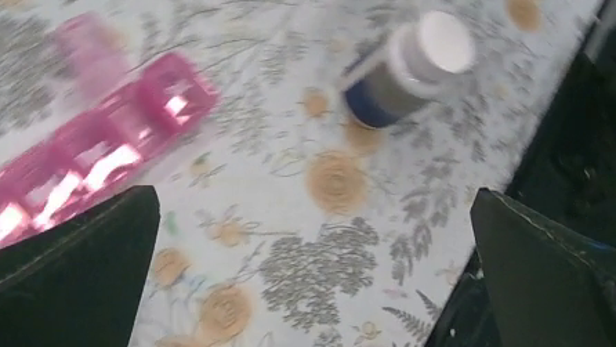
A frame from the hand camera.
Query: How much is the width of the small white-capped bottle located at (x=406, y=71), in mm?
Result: around 44 mm
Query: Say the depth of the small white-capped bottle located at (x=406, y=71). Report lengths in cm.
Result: around 31.2 cm
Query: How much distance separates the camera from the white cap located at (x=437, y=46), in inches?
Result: around 11.9 in
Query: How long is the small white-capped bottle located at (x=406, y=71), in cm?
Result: around 9.2 cm
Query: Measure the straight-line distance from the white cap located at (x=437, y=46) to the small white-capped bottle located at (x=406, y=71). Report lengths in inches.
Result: around 0.9 in
